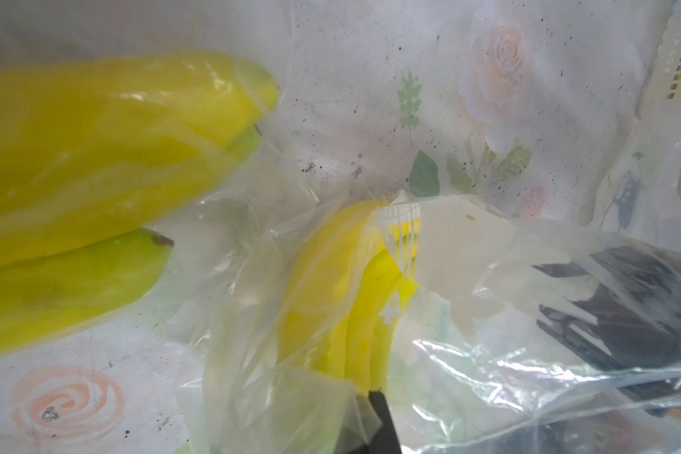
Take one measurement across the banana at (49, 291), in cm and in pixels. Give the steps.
Actual span ≈ 2.4 cm
Endpoints: (42, 257), (58, 330)
Span in the image = sqrt((58 - 42)^2 + (330 - 257)^2) = 75 px
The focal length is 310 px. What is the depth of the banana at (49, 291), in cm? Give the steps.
Distance from the camera = focal length * actual span / span in the image = 310 * 2.4 / 75 = 9.9 cm
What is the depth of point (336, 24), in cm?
18.4
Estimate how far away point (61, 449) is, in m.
0.164
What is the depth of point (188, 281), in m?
0.176
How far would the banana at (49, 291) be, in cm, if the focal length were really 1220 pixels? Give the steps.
Distance from the camera = focal length * actual span / span in the image = 1220 * 2.4 / 75 = 39.0 cm
